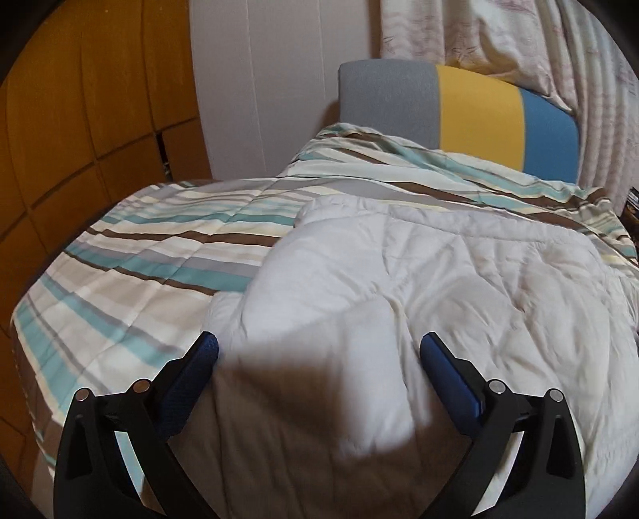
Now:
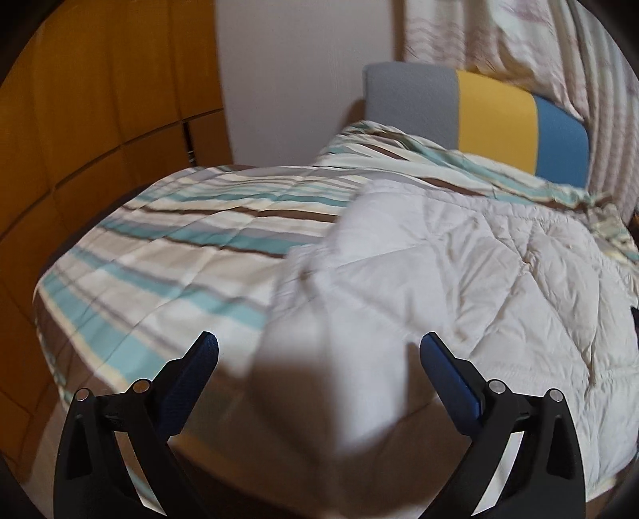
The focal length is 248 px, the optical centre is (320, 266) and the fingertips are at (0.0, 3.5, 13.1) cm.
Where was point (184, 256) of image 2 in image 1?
[131, 291]
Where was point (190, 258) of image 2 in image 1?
[136, 293]
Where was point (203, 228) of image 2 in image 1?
[153, 257]
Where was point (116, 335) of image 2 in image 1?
[69, 379]
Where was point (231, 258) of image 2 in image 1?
[172, 295]
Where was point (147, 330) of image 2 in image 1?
[91, 377]
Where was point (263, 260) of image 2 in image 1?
[201, 298]
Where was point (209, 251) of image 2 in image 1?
[154, 285]
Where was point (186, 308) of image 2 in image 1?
[124, 355]
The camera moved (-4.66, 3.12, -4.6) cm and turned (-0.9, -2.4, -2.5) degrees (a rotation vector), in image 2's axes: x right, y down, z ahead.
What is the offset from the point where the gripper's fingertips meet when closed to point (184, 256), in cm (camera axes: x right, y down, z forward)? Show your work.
In image 1: (131, 291)
Lens distortion: too large to triangulate
Estimated depth ≈ 28.8 cm
Right of the camera ≈ -17.6 cm
Down from the camera ≈ -1.4 cm
From the fingertips = (right, down, depth) - fingertips = (-17.6, -1.4, 28.8) - (0.0, 3.5, 13.1) = (-17.6, -4.9, 15.7) cm
If I closed now, would that point be between the fingertips? no
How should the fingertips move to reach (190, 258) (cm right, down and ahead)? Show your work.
In image 1: (136, 293)
Lens distortion: too large to triangulate
Estimated depth ≈ 28.1 cm
Right of the camera ≈ -16.3 cm
Down from the camera ≈ -1.1 cm
From the fingertips = (right, down, depth) - fingertips = (-16.3, -1.1, 28.1) - (0.0, 3.5, 13.1) = (-16.3, -4.6, 15.0) cm
If I closed now, would that point be between the fingertips? no
